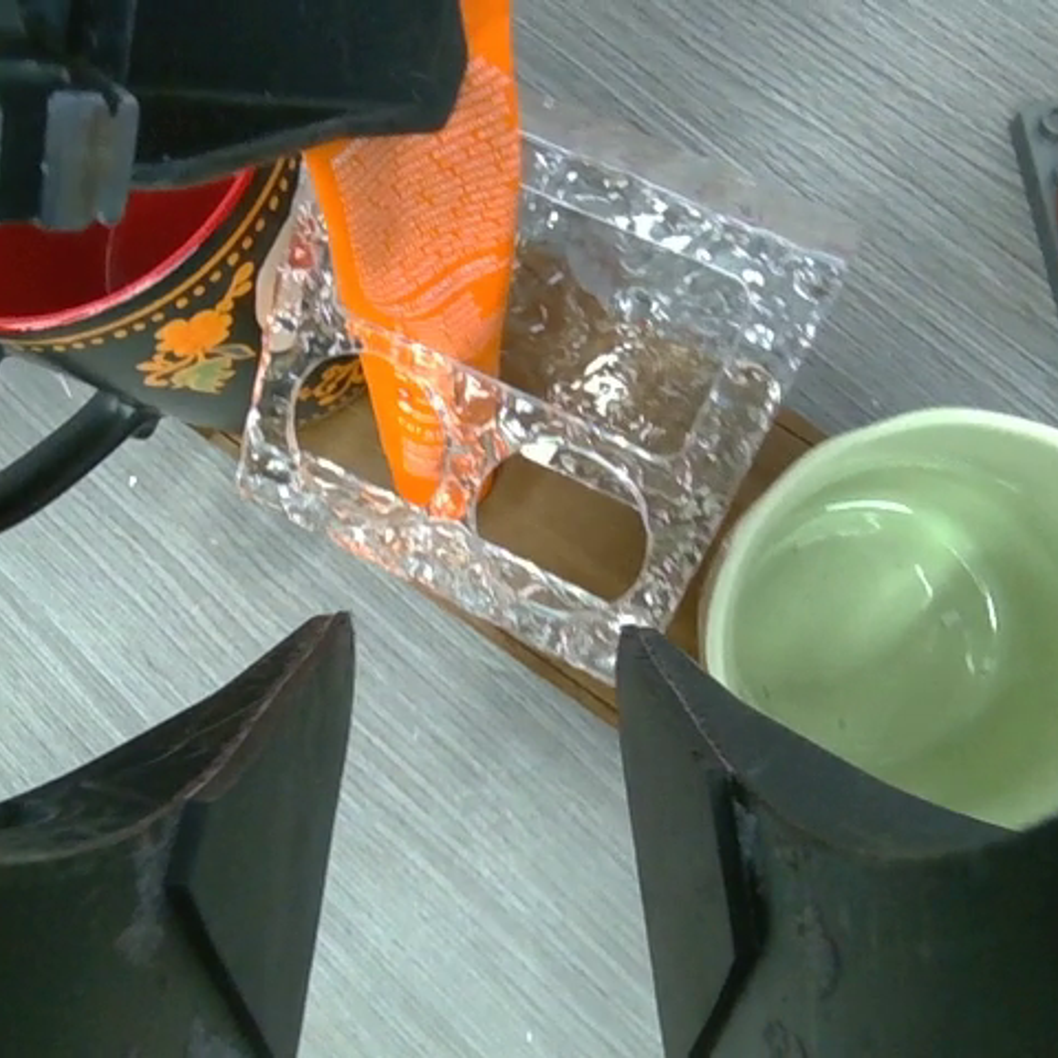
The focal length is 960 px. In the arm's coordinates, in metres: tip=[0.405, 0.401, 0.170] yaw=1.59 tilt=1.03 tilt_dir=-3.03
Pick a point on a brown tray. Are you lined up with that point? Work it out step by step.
Brown tray: pixel (585, 541)
Where the gripper would land if it went straight down: (515, 645)
Offset right in the image ≈ 0.014 m
Offset up in the image ≈ 0.022 m
Image right, in the arm's axes = (cos(yaw), sin(yaw)) = (cos(1.59), sin(1.59)) = (-0.019, 1.000)
Image up, in the arm's axes = (-sin(yaw), cos(yaw)) = (-1.000, -0.019)
Move = offset right * image right + offset up * image up = 0.014 * (-0.019, 1.000) + 0.022 * (-1.000, -0.019) = (-0.022, 0.014) m
Target = tip + move = (0.405, 0.401) + (-0.022, 0.014) = (0.383, 0.415) m
Distance to move = sqrt((-0.022)^2 + 0.014^2) = 0.026 m
Lined up (within 0.02 m)? 0.026 >= 0.02, so no
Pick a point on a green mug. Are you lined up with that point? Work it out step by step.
Green mug: pixel (962, 611)
Where the gripper would land if it went straight down: (515, 645)
Offset right in the image ≈ 0.108 m
Offset up in the image ≈ 0.010 m
Image right, in the arm's axes = (cos(yaw), sin(yaw)) = (cos(1.59), sin(1.59)) = (-0.019, 1.000)
Image up, in the arm's axes = (-sin(yaw), cos(yaw)) = (-1.000, -0.019)
Move = offset right * image right + offset up * image up = 0.108 * (-0.019, 1.000) + 0.010 * (-1.000, -0.019) = (-0.012, 0.108) m
Target = tip + move = (0.405, 0.401) + (-0.012, 0.108) = (0.393, 0.509) m
Distance to move = sqrt((-0.012)^2 + 0.108^2) = 0.109 m
Lined up (within 0.02 m)? 0.109 >= 0.02, so no
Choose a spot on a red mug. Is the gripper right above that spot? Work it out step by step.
Red mug: pixel (117, 303)
Where the gripper would land if it went straight down: (515, 645)
Offset right in the image ≈ -0.070 m
Offset up in the image ≈ 0.063 m
Image right, in the arm's axes = (cos(yaw), sin(yaw)) = (cos(1.59), sin(1.59)) = (-0.019, 1.000)
Image up, in the arm's axes = (-sin(yaw), cos(yaw)) = (-1.000, -0.019)
Move = offset right * image right + offset up * image up = -0.070 * (-0.019, 1.000) + 0.063 * (-1.000, -0.019) = (-0.062, -0.071) m
Target = tip + move = (0.405, 0.401) + (-0.062, -0.071) = (0.343, 0.330) m
Distance to move = sqrt((-0.062)^2 + (-0.071)^2) = 0.094 m
Lined up (within 0.02 m)? 0.094 >= 0.02, so no
